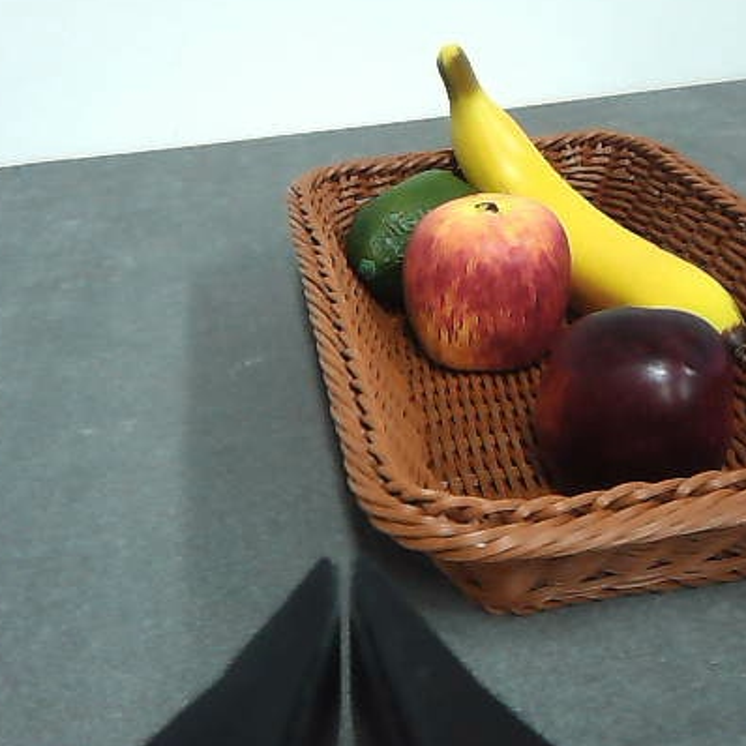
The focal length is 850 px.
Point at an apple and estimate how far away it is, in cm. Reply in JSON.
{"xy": [488, 253], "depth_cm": 32.6}
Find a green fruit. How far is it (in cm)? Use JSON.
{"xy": [379, 235], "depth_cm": 39.0}
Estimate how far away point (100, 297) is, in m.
0.48
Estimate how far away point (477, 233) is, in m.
0.33
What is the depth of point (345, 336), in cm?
29.5
